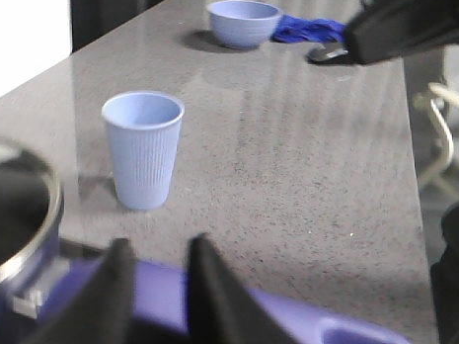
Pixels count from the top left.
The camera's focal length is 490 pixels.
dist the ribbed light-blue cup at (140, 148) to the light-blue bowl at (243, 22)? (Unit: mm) 538 mm.
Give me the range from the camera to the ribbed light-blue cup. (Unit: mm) 479 mm.
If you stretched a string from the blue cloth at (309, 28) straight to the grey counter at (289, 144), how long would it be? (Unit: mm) 513 mm.
